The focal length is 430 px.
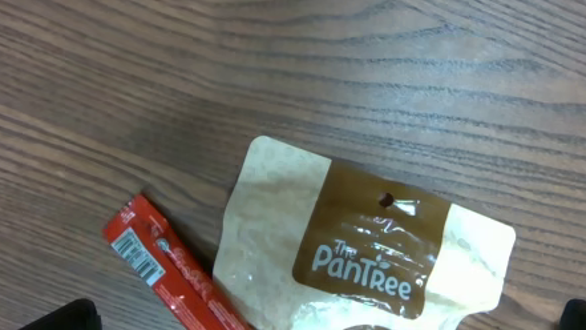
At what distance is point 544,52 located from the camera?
0.22 metres

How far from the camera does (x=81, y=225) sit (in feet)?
0.81

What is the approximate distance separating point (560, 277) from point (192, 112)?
227 millimetres

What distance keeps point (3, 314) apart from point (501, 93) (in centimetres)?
30.6

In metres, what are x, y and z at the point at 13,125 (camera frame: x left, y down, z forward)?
(0.148, -0.021, 0.239)

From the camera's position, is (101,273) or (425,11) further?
(101,273)

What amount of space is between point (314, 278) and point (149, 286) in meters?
0.10

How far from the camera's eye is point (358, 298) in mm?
215

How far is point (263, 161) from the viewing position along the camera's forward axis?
0.23 m

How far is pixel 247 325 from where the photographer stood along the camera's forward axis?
22.7cm

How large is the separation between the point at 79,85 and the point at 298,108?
116mm

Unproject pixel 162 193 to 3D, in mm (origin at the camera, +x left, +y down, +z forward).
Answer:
(71, 16, 241)

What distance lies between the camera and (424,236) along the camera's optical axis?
0.723 ft

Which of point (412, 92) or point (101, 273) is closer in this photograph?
point (412, 92)

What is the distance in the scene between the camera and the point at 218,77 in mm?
230

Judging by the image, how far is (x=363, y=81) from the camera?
226 mm

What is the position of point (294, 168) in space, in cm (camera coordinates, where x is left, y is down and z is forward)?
(-0.1, 0.2, 23.1)

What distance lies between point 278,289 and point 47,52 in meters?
0.17

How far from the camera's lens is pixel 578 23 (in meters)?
0.22

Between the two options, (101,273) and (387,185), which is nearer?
(387,185)

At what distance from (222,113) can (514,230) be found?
0.572 feet
